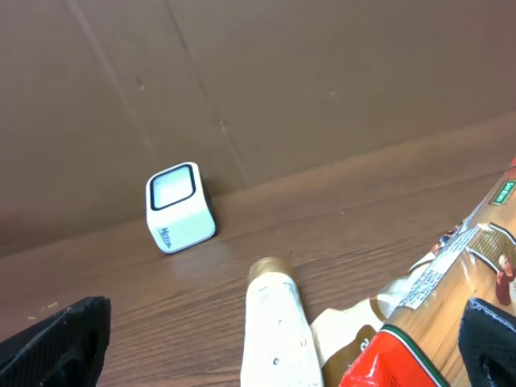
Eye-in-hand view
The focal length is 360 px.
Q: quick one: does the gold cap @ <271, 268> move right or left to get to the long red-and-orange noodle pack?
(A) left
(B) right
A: B
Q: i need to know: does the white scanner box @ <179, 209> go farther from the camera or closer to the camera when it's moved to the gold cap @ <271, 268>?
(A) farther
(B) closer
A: B
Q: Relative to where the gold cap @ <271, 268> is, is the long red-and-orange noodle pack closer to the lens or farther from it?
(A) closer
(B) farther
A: A
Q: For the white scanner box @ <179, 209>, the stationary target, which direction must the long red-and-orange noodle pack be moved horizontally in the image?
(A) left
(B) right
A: A
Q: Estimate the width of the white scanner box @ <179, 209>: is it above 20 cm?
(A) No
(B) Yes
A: A
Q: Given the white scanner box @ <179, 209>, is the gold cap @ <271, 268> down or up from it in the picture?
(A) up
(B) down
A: B
